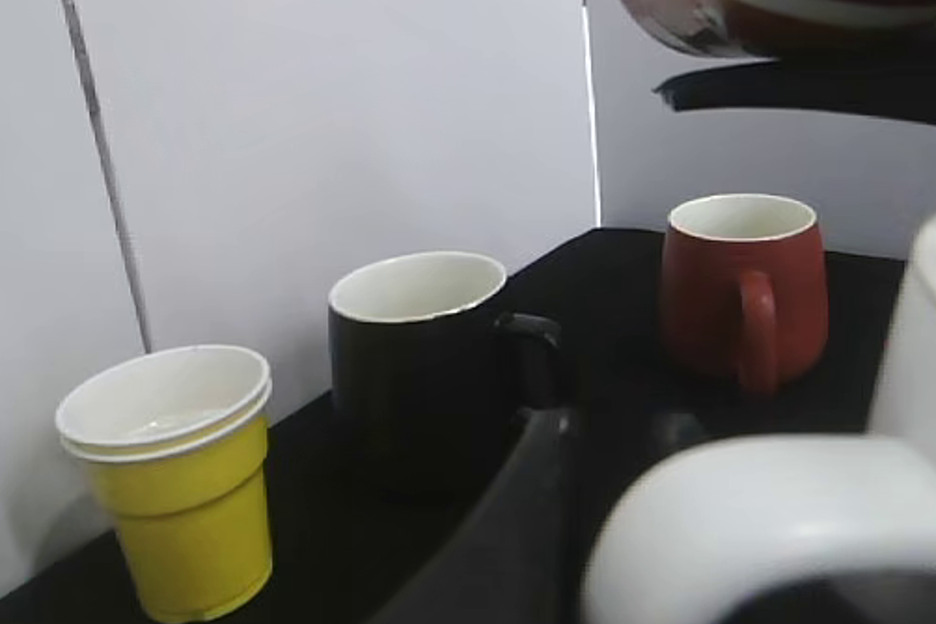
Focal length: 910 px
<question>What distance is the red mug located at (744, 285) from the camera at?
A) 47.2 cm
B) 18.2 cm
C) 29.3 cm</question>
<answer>A</answer>
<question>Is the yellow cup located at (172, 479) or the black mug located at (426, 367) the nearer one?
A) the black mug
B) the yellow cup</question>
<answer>B</answer>
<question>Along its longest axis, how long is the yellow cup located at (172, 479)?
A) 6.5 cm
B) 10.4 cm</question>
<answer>B</answer>
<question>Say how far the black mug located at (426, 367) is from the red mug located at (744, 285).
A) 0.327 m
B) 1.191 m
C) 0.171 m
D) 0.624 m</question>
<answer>C</answer>
